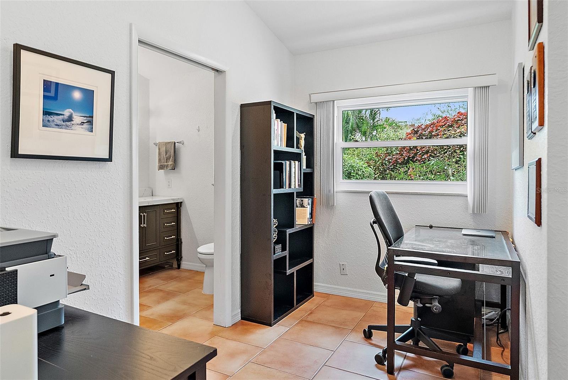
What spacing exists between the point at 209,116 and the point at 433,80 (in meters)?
2.54

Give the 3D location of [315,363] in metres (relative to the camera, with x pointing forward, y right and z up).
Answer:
(2.37, 0.20, -1.12)

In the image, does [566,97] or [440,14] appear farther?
[440,14]

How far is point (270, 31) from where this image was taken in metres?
3.50

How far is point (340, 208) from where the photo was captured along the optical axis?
371 centimetres

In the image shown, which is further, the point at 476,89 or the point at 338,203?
the point at 338,203

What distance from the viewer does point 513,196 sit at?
9.18ft

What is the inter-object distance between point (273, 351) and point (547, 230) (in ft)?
6.22

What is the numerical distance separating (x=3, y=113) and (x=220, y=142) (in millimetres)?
1546

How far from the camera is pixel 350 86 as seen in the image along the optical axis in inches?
143

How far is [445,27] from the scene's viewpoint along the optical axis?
10.4ft

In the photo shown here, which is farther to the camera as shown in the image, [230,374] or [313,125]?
[313,125]

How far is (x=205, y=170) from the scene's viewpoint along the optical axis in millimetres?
4520

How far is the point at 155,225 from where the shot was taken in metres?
4.32

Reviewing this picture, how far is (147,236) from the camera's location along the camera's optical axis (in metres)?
4.22

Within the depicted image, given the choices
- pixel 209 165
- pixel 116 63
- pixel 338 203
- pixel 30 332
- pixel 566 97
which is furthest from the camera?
pixel 209 165

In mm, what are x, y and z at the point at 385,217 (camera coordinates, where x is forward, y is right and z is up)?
(2605, 720, -194)

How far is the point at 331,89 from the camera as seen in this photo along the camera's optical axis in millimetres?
3727

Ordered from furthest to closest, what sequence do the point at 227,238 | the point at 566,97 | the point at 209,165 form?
the point at 209,165 > the point at 227,238 > the point at 566,97

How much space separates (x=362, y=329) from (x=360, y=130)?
1908 mm

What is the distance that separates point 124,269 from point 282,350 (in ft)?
3.91

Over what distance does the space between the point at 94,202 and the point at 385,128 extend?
8.85 ft

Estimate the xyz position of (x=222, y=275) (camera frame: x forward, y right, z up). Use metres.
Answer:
(2.92, -0.49, -0.68)
